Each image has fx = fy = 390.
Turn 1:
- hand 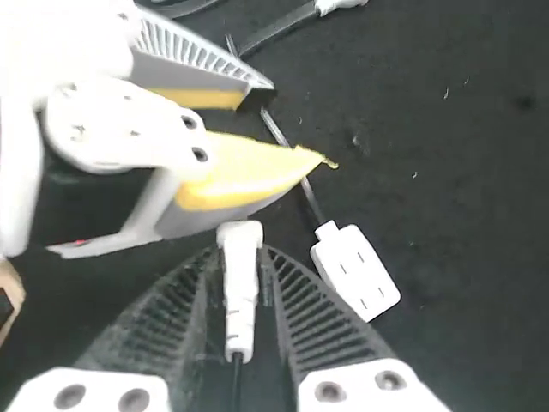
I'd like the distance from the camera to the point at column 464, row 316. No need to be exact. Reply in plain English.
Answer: It's about 232 mm away.
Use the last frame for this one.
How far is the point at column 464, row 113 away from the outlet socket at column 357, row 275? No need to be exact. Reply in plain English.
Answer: That's roughly 141 mm.
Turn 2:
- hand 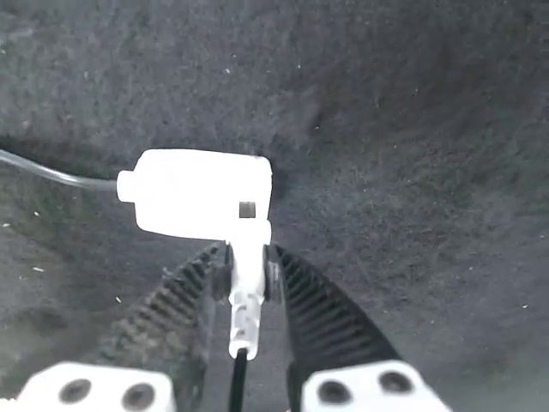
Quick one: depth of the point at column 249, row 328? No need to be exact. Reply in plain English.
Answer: Its depth is about 104 mm.
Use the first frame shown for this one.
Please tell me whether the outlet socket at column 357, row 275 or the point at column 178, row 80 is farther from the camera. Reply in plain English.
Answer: The outlet socket at column 357, row 275 is deeper.
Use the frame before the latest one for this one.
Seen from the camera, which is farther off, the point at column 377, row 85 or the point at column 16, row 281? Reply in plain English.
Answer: The point at column 377, row 85 lies farther out.
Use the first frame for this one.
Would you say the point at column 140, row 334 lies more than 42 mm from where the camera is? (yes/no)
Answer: yes
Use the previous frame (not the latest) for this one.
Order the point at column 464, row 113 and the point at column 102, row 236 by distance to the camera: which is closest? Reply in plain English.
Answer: The point at column 102, row 236 is closer.
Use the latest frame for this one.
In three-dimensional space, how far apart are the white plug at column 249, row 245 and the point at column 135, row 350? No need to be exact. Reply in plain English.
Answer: approx 54 mm
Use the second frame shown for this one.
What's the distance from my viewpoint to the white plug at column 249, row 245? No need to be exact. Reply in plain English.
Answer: It's roughly 125 mm from the lens.
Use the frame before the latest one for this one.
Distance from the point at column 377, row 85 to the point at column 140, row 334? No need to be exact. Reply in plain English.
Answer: Looks like 228 mm.
